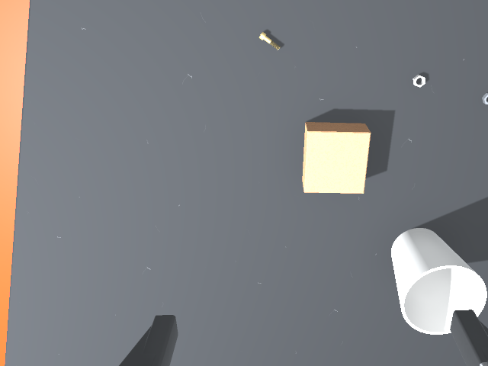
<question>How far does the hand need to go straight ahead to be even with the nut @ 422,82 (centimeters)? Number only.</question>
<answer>30.0</answer>
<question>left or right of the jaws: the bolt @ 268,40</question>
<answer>left</answer>
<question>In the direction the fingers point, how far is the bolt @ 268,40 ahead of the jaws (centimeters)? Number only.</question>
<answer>29.7</answer>
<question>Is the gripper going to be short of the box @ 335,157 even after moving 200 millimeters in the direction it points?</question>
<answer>yes</answer>
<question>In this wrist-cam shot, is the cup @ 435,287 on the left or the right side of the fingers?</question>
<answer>right</answer>
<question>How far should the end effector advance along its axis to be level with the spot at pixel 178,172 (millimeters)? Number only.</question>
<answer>298</answer>
